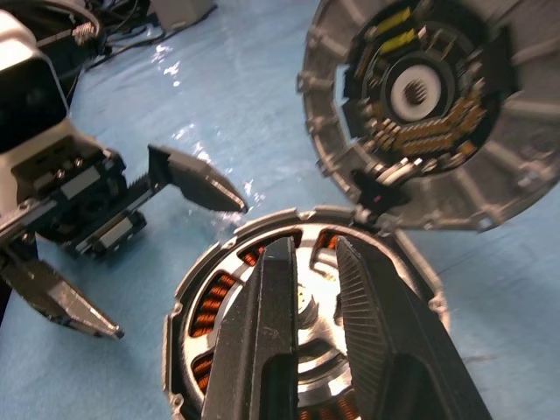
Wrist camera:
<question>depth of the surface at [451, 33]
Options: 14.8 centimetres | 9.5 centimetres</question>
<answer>9.5 centimetres</answer>
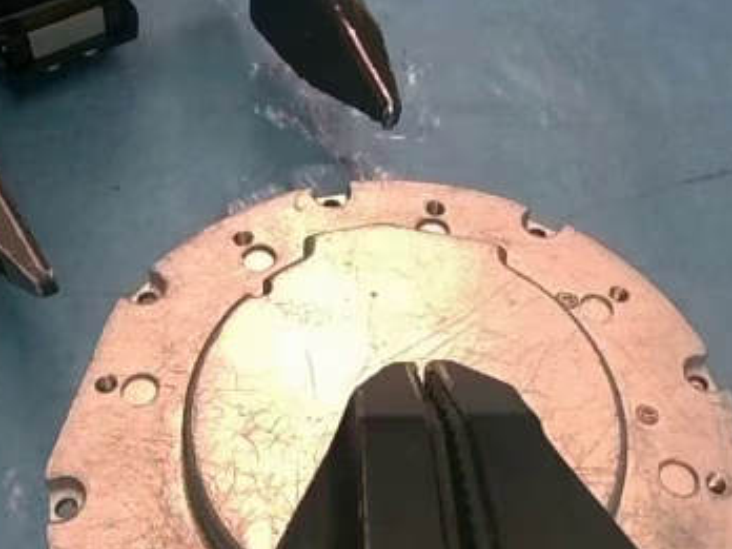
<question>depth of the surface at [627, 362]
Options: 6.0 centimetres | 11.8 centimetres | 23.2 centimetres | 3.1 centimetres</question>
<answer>11.8 centimetres</answer>
